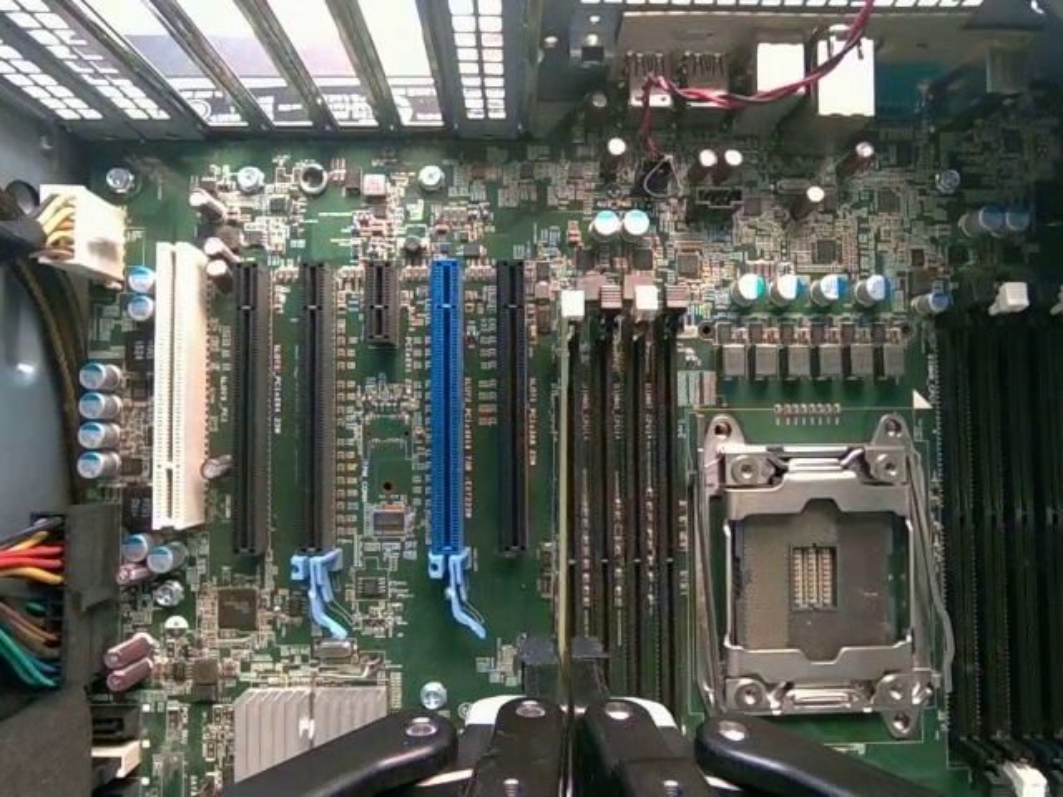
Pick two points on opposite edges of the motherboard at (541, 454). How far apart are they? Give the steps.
Actual size ~ 27.1 cm
Opposite edges: (85, 454), (944, 454)
Size in the image = 944 - 85 = 859 px
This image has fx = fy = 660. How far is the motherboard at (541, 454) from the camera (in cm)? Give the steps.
Distance = focal length * actual size / size in the image = 660 * 27.1 / 859 = 20.8 cm
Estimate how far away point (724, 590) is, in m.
0.206
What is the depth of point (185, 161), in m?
0.210
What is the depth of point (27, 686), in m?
0.178
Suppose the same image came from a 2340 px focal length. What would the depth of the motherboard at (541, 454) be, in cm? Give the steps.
Distance = focal length * actual size / size in the image = 2340 * 27.1 / 859 = 73.8 cm
